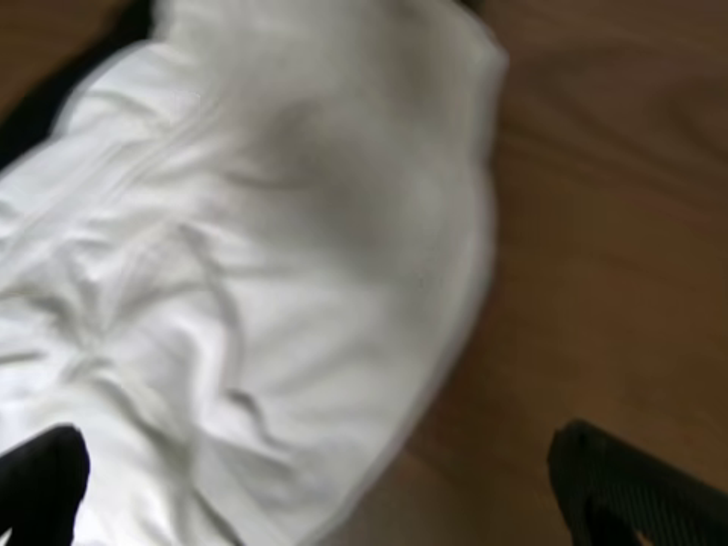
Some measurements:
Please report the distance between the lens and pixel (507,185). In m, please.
Roughly 0.307 metres from the viewpoint.
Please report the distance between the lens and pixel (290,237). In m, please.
Roughly 0.268 metres from the viewpoint.
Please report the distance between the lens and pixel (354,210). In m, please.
Roughly 0.277 metres from the viewpoint.
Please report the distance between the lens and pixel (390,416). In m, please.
Roughly 0.282 metres from the viewpoint.
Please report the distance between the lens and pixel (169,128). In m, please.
Roughly 0.270 metres from the viewpoint.
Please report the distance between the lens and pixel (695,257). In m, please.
Roughly 0.311 metres from the viewpoint.
